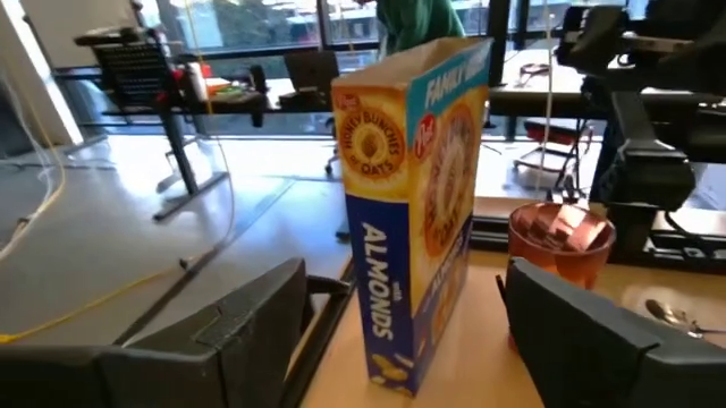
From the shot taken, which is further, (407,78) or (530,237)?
(530,237)

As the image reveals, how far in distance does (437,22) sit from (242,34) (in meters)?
1.940

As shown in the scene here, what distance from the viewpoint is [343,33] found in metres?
3.055

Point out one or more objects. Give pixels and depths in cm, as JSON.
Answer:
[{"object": "box", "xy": [408, 215], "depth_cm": 25.6}]

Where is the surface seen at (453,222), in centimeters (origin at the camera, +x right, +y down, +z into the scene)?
(8.9, 1.5, 37.6)

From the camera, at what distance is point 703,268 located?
0.471 metres

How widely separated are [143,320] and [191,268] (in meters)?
0.373

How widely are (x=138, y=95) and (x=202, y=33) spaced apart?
170.8cm

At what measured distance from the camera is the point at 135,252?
2.150 metres

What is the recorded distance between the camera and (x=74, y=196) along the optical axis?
2898mm

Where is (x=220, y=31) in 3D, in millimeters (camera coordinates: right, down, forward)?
(-1311, -1591, 3278)

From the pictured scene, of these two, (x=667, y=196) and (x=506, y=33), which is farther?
(x=506, y=33)

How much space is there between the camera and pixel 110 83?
1945mm

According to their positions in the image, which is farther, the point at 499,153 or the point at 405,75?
the point at 499,153

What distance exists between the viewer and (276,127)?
3615 mm

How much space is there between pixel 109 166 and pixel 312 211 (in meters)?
2.333

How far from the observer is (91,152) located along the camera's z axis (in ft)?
12.144

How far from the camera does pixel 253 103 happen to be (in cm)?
185.7
